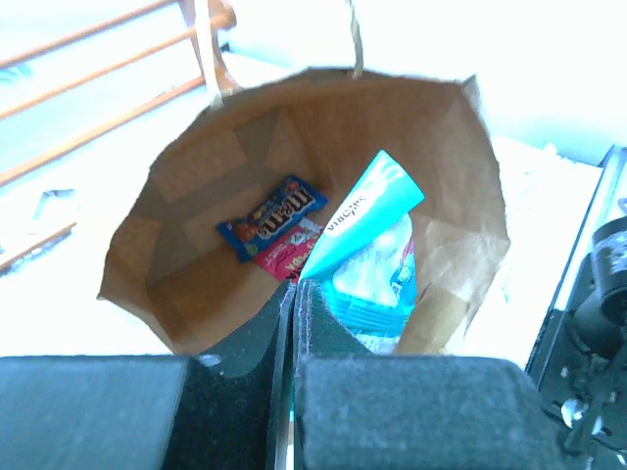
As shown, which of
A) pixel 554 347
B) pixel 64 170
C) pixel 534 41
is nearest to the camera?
pixel 554 347

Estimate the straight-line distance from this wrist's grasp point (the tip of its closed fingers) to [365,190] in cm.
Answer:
4.7

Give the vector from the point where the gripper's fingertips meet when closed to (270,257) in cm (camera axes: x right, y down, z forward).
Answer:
(-4.5, 0.1, 28.9)

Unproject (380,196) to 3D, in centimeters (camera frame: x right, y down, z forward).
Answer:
(2.5, -1.7, 15.3)

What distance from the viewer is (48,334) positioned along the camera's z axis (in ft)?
1.36

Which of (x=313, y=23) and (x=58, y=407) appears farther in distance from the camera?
(x=313, y=23)

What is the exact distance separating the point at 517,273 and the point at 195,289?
1.174 feet

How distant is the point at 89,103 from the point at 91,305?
1.119 ft

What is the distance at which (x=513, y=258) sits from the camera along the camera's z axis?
1.426 feet

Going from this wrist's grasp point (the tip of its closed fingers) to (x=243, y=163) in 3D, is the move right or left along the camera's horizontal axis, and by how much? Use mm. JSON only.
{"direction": "left", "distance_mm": 75}

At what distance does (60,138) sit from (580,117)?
0.78 meters

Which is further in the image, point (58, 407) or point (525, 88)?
point (525, 88)

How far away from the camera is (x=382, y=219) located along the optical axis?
152 mm

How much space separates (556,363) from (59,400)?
42.0 centimetres

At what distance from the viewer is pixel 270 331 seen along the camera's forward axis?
0.301ft

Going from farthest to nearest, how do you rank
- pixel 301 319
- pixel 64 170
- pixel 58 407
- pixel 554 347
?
1. pixel 64 170
2. pixel 554 347
3. pixel 301 319
4. pixel 58 407

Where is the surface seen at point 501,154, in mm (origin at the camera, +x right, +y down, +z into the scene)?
(263, -123, 545)

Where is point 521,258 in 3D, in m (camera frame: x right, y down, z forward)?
(0.233, 0.021, 0.434)

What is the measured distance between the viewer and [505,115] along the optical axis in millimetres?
586

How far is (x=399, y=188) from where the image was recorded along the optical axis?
15.4cm

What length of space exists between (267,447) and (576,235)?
49.8 cm

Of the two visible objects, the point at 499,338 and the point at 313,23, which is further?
the point at 313,23

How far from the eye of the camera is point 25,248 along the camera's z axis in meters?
0.48

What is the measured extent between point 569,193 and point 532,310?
0.631 ft

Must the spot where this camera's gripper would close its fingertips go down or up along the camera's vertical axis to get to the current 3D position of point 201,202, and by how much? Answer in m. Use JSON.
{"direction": "up", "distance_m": 0.060}

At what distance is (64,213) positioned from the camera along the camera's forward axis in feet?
1.69

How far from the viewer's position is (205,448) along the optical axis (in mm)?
37
